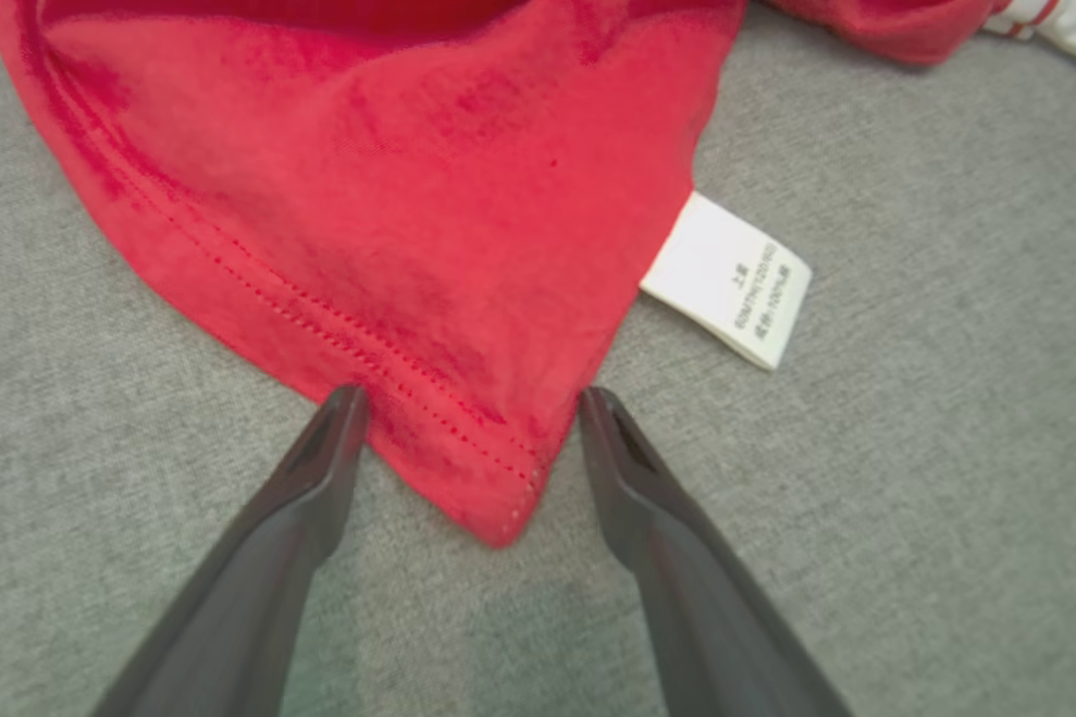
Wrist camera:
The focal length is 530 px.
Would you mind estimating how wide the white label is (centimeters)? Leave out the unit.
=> 3.1
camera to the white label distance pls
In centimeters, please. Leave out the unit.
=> 10.5
